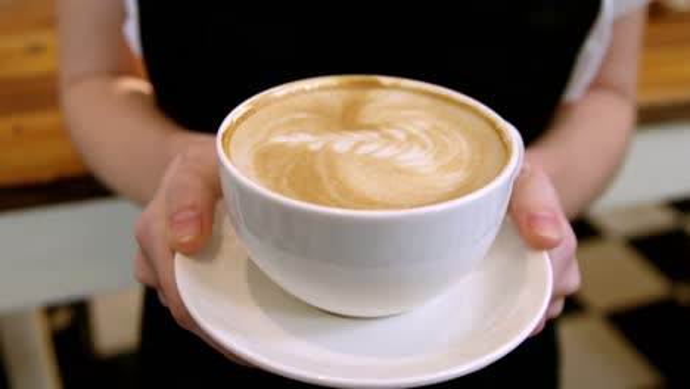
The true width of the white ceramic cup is 9.9 cm.
